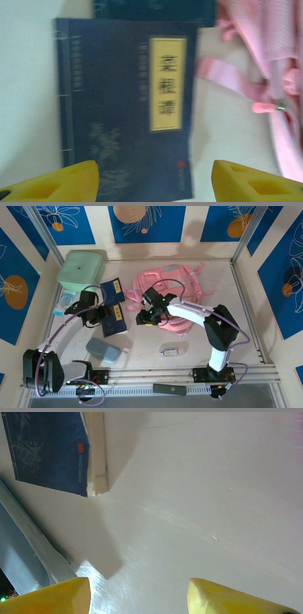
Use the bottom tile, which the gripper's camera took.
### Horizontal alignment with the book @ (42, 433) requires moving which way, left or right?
left

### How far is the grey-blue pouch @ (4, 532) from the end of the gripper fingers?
20.8 centimeters

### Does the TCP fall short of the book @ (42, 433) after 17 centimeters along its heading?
no

